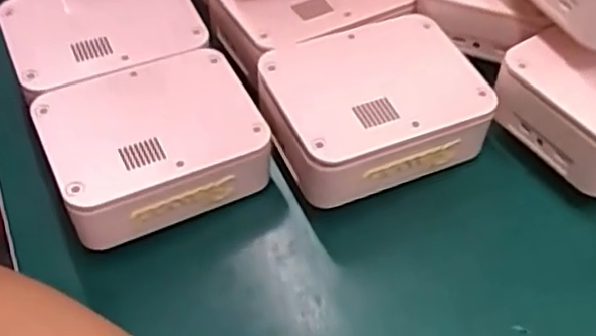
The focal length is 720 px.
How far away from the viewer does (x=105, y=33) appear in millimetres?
492

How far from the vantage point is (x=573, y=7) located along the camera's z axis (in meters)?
0.400

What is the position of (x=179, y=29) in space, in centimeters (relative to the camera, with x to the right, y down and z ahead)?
(-8.0, -9.4, 49.1)

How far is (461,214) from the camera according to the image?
1.514ft

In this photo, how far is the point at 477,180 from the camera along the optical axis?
0.460 meters

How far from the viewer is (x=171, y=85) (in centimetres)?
46.6

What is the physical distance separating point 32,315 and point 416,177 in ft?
0.773

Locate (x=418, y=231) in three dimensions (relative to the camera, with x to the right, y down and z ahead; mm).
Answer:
(78, 41, 464)

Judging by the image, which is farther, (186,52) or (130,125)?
(186,52)

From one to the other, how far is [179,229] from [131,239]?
3.1 cm

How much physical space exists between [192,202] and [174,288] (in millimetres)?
61

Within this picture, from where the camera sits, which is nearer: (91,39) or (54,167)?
(54,167)

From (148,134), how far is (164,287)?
0.329 feet

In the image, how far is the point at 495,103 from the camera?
17.40 inches

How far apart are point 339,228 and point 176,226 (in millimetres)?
104

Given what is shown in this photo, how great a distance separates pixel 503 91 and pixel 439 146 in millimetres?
52

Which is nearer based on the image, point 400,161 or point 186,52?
point 400,161

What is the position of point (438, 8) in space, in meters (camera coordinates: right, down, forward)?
(0.094, -0.107, 0.483)

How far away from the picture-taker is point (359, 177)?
42.1 centimetres

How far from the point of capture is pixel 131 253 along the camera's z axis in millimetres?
449

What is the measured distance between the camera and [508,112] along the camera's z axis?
17.32 inches
